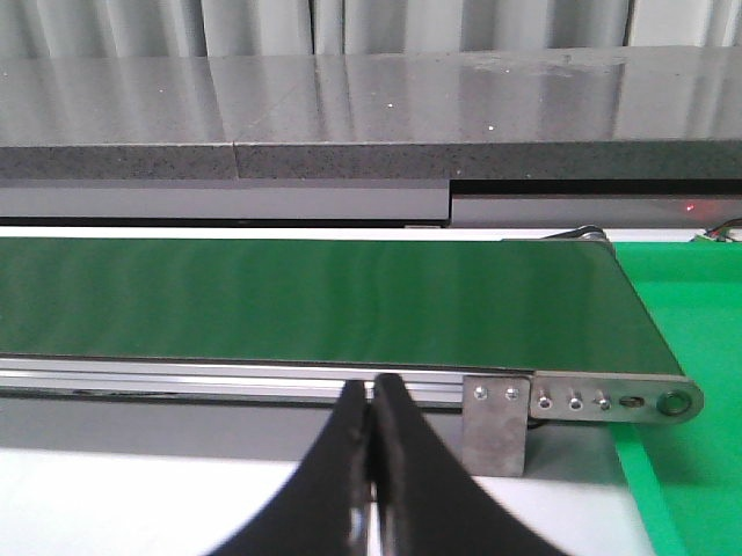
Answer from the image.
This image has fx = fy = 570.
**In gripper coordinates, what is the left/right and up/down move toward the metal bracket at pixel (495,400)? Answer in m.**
0.062m right, 0.099m down

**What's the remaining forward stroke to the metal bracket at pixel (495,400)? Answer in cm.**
15.6cm

